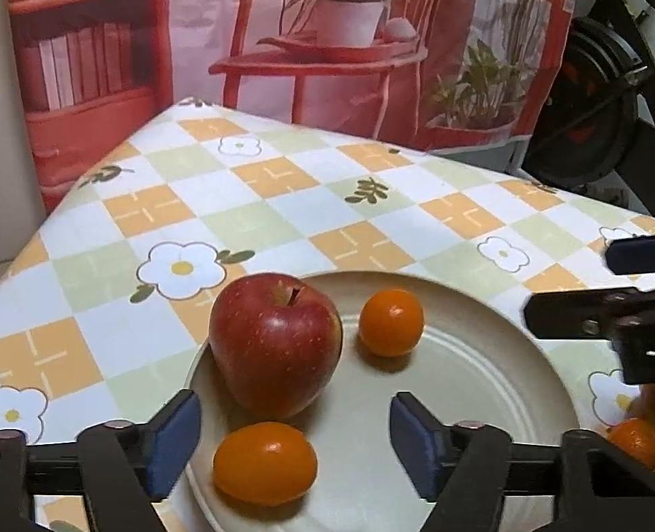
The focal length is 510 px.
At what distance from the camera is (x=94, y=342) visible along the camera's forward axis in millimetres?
262

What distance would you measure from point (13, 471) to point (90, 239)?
28.3cm

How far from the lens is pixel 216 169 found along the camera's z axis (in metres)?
0.42

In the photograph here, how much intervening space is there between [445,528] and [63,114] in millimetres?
709

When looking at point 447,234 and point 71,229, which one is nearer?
point 71,229

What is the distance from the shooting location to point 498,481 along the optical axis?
80mm

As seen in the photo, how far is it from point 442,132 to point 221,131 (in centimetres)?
76.4

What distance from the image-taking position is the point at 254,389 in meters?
0.21

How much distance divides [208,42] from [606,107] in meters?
1.08

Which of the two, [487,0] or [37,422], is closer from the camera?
[37,422]

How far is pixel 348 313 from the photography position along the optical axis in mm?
291

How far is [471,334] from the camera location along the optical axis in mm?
289

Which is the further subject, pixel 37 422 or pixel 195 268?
pixel 195 268

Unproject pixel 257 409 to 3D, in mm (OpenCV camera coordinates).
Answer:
(-30, 61, 212)

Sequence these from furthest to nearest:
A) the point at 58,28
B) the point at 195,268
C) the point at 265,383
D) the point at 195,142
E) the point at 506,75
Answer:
the point at 506,75, the point at 58,28, the point at 195,142, the point at 195,268, the point at 265,383

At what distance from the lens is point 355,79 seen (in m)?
0.89

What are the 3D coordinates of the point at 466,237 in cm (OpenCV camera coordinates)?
(11.0, -2.3, 39.3)

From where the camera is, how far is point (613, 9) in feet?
3.59

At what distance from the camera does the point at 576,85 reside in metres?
1.25

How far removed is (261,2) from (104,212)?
49.9 cm

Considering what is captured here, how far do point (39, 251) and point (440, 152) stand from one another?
3.323ft

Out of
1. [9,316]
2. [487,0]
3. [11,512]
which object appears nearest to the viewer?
[11,512]

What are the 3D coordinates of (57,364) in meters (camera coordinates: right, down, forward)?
(-0.146, 0.053, 0.246)
